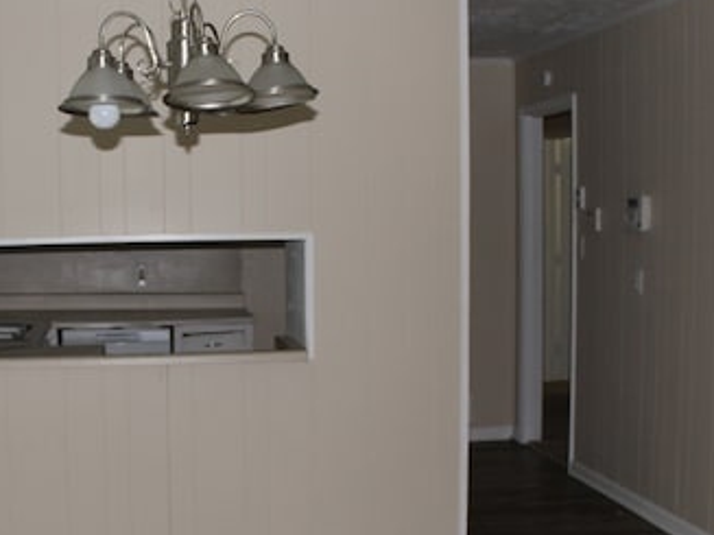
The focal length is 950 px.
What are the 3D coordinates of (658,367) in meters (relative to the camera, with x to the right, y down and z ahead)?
(1.51, 0.52, 5.07)

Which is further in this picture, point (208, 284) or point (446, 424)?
point (208, 284)

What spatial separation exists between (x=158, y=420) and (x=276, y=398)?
0.53 meters

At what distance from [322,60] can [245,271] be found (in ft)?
7.85

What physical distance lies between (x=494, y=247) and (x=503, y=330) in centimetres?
58

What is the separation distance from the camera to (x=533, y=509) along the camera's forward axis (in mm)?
5281

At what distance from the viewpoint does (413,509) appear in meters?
4.36

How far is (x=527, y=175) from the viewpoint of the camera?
6.71 m

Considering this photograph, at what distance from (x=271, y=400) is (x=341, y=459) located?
42 cm

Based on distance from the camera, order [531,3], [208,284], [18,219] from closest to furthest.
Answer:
[18,219] → [531,3] → [208,284]

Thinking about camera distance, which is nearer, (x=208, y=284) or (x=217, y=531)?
(x=217, y=531)

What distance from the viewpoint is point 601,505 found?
17.6ft

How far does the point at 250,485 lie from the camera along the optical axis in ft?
13.8

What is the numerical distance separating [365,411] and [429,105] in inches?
54.8

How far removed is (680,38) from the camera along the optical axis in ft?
16.0

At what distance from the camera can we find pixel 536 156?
6.72 metres

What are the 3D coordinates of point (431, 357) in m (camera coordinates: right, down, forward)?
(0.33, 0.41, 4.37)

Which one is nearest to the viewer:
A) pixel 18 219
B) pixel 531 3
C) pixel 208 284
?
pixel 18 219

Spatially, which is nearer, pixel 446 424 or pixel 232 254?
pixel 446 424

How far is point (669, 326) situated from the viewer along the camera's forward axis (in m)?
4.97

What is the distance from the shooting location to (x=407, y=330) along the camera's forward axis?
4344 millimetres

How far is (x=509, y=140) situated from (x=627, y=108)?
59.5 inches

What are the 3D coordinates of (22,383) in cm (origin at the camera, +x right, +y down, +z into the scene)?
(-145, 50, 399)
